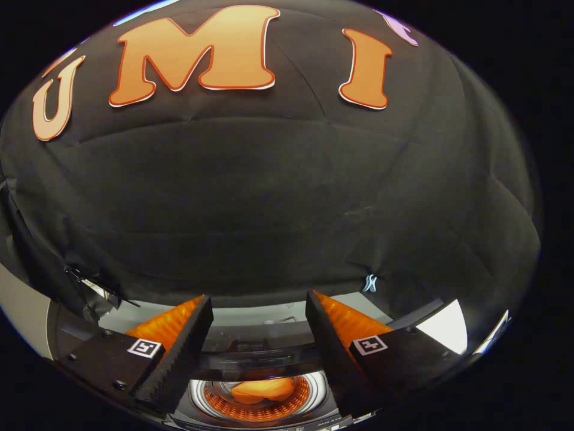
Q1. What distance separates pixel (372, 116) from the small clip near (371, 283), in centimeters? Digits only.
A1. 107.2

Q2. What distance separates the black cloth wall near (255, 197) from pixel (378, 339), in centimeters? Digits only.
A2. 46.1

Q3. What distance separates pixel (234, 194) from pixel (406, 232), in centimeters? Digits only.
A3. 79.9

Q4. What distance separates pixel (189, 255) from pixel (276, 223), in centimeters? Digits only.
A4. 31.9

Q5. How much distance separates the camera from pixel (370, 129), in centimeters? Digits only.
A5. 43.9

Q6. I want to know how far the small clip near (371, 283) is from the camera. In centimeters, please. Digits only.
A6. 107.4

